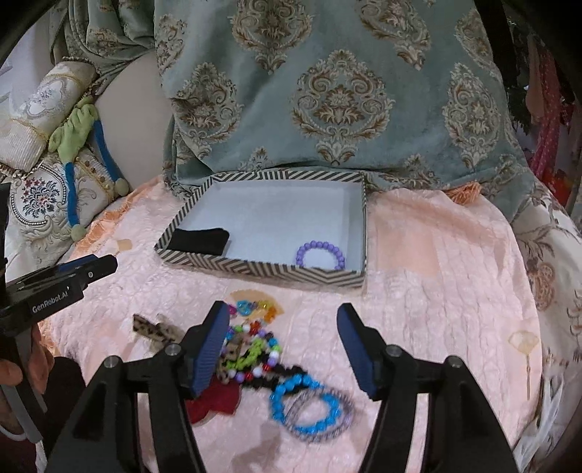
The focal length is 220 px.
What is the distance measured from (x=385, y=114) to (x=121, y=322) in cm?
59.0

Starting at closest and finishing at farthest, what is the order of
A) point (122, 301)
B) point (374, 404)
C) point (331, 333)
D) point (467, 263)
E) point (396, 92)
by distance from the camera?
1. point (374, 404)
2. point (331, 333)
3. point (467, 263)
4. point (122, 301)
5. point (396, 92)

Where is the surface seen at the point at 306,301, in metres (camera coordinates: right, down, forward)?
(0.031, 0.065, 0.263)

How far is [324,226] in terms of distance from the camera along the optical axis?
349 millimetres

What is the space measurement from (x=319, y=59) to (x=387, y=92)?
6.21 inches

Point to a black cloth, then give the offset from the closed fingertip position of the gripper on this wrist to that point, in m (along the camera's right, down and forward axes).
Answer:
(200,238), offset (-0.130, -0.052, 0.212)

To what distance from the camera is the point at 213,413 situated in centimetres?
16.9

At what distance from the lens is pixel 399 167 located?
382 millimetres

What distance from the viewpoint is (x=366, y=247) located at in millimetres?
262

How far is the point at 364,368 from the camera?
7.3 cm

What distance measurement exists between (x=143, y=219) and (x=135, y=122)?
40.7cm

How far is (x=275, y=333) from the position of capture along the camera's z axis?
0.237 m

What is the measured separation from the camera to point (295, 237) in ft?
1.125

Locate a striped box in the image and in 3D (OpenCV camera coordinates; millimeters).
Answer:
(255,271), at (-34, 30, 291)

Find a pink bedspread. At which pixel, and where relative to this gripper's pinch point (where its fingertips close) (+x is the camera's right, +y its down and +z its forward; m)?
[437, 291], offset (0.199, 0.019, 0.102)

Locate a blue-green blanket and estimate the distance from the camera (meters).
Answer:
(327,91), 0.364 meters

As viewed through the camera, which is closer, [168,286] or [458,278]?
[458,278]

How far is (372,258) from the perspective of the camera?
11.64 inches

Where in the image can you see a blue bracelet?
(306, 408)

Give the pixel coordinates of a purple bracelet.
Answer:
(320, 255)

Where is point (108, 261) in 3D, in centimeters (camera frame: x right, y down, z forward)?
(-16.7, 1.3, 16.7)

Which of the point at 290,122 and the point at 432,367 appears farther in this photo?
the point at 290,122

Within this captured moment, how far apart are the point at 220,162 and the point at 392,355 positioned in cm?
51.8
